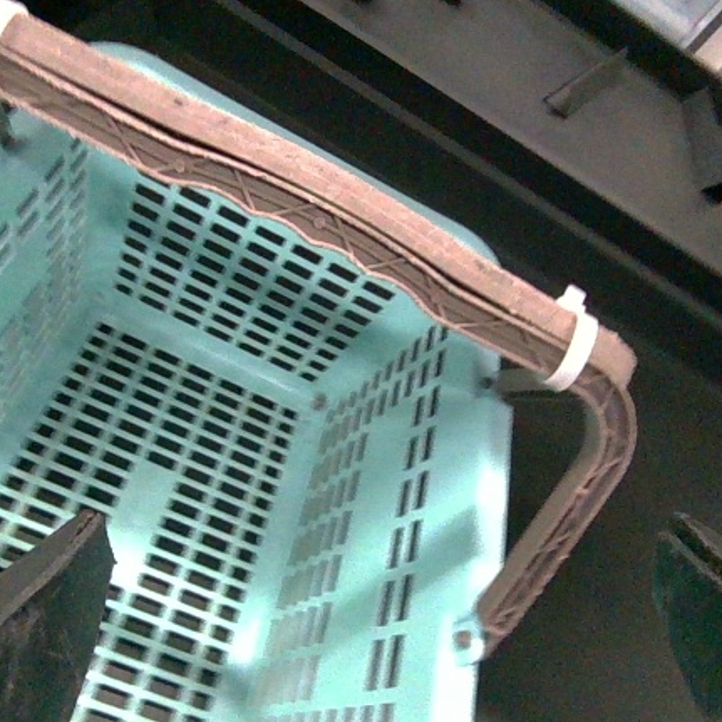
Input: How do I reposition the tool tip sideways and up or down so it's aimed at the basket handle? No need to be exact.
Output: 5 cm to the left and 3 cm up
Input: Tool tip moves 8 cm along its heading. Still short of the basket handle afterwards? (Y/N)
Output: Y
